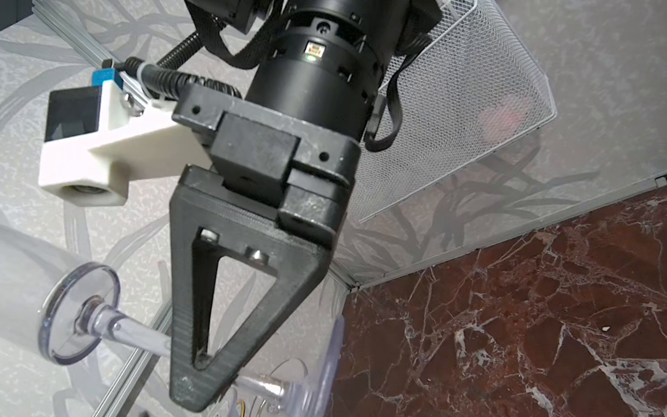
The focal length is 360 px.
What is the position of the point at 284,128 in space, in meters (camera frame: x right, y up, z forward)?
(-0.017, 0.024, 0.120)

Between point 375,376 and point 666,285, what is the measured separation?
0.442m

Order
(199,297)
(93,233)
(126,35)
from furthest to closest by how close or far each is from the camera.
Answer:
(126,35) > (93,233) > (199,297)

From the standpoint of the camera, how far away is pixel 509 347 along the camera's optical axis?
1.877ft

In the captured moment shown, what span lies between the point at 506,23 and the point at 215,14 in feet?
1.551

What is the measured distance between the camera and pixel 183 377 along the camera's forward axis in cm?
13.2

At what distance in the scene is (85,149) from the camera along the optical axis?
0.473 feet

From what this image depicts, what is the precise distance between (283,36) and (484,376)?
56.7 cm

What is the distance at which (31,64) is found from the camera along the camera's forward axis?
0.658 m

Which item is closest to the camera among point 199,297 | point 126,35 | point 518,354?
point 199,297

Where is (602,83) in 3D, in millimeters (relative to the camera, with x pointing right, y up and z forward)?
(376, 163, 598)

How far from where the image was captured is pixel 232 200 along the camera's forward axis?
0.135 metres

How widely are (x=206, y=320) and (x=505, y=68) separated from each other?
51.7 cm

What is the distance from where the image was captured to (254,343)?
133 millimetres

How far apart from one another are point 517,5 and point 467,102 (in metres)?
0.130

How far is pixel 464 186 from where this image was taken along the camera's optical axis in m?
0.764

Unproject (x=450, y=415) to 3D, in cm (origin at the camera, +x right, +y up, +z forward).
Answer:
(17.2, -29.4, 55.9)

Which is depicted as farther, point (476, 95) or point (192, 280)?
point (476, 95)

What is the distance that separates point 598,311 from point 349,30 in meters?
0.535

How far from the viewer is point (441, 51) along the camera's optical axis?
56.6 centimetres

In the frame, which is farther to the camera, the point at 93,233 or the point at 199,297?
the point at 93,233

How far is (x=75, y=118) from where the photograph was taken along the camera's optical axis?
147mm
